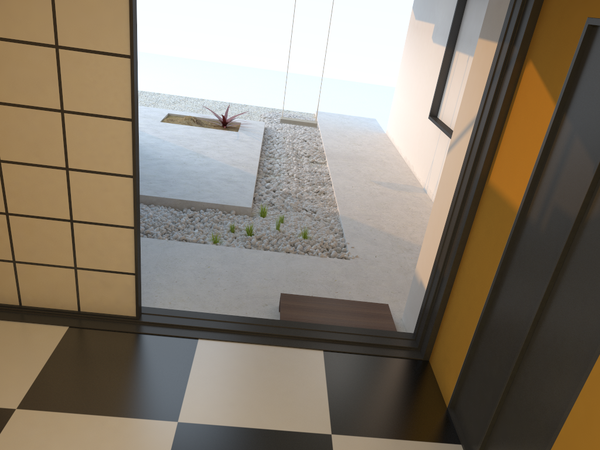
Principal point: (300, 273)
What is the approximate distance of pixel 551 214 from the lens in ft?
5.97

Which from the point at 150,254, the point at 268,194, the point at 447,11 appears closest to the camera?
the point at 150,254

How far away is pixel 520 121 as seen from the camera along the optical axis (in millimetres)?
2072

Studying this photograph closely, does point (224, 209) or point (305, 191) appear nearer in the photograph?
point (224, 209)

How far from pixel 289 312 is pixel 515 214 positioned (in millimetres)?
1492

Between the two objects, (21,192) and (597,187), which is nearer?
(597,187)

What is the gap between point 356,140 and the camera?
7.53 metres

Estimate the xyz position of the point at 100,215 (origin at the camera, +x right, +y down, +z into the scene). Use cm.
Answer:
(-96, -28, 249)

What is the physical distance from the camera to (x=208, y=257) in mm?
3800

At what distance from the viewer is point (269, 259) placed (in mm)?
3906

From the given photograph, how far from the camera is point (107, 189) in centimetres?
242

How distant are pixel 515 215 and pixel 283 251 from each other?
226cm

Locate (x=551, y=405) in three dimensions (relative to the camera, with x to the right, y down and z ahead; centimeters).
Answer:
(82, 43, 170)

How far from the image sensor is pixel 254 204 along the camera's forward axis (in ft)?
16.0

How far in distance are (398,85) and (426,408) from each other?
635 centimetres

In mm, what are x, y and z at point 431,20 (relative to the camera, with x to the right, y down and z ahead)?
(1615, -3108, 6352)

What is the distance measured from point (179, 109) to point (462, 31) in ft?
14.8

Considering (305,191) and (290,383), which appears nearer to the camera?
(290,383)

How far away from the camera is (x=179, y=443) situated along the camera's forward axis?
6.89ft

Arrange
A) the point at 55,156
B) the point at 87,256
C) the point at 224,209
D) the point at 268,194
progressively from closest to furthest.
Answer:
the point at 55,156 → the point at 87,256 → the point at 224,209 → the point at 268,194

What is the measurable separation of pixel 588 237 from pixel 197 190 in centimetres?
374

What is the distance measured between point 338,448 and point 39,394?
131 centimetres

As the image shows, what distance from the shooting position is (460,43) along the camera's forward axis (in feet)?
17.0
